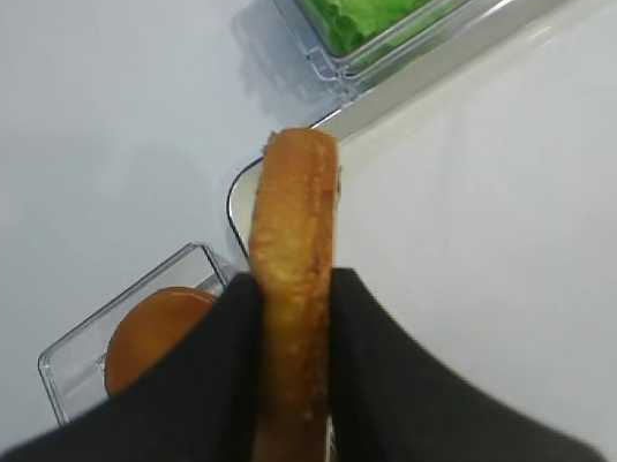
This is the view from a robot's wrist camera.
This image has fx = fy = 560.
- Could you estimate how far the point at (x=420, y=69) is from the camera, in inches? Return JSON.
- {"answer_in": 13.4}
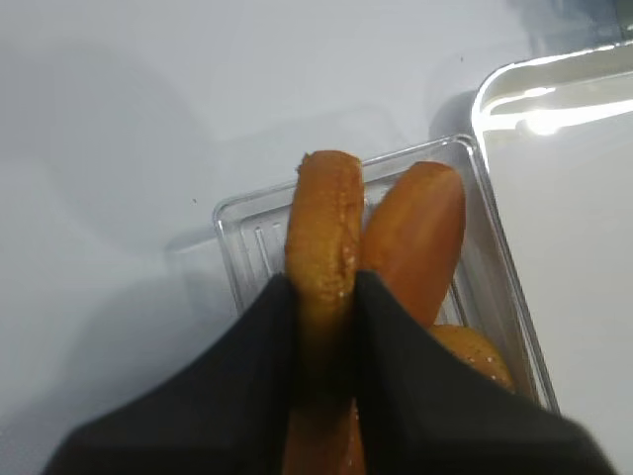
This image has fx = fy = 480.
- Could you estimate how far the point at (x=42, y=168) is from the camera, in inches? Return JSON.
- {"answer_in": 10.9}
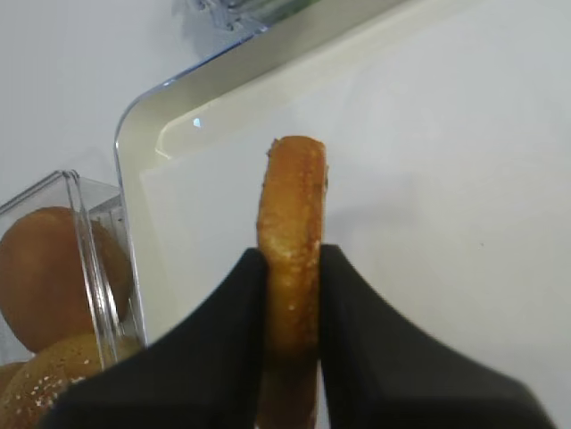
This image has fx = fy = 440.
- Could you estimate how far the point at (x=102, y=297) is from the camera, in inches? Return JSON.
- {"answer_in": 9.3}
